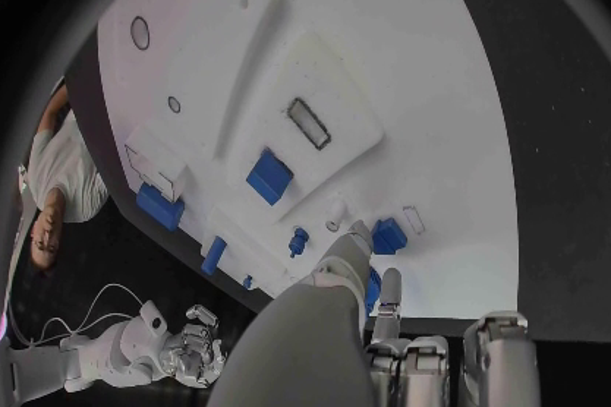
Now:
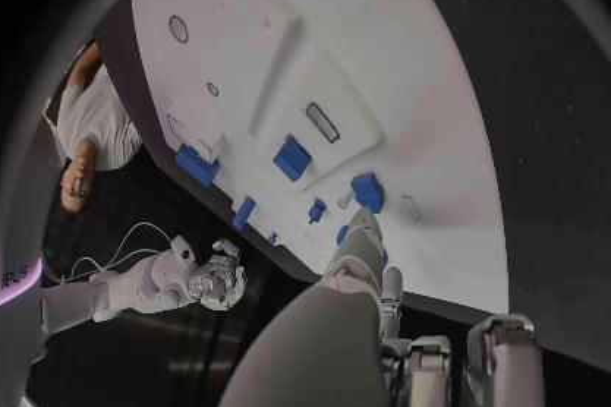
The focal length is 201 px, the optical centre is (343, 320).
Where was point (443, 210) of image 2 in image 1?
[452, 216]
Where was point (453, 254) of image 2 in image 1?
[460, 265]
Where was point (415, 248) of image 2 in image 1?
[416, 267]
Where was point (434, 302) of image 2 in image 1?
[435, 323]
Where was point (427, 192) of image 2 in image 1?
[433, 198]
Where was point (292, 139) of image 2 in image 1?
[269, 153]
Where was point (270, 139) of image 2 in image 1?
[241, 159]
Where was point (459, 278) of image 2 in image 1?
[465, 292]
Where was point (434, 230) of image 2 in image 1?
[440, 242]
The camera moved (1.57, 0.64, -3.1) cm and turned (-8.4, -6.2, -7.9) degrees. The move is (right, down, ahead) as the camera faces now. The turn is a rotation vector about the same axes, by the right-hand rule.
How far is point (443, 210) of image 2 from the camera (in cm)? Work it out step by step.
Same point in image 1: (452, 216)
Lens distortion: too large to triangulate
Depth by eye ≈ 12.2 cm
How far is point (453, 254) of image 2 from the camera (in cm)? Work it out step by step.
Same point in image 1: (460, 265)
Lens distortion: too large to triangulate
Depth by eye ≈ 15.1 cm
